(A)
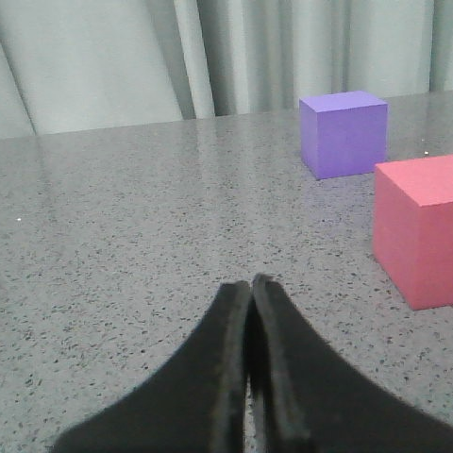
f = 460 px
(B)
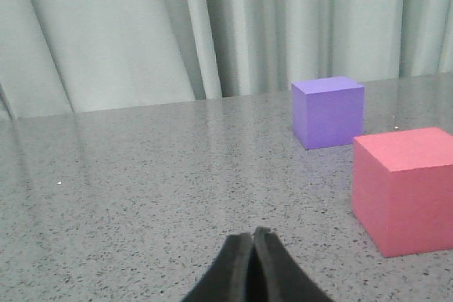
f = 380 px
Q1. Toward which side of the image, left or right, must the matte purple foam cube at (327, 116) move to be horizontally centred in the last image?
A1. left

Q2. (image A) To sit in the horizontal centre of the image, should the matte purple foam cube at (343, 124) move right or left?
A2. left

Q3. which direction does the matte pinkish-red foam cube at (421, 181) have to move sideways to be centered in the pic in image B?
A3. left

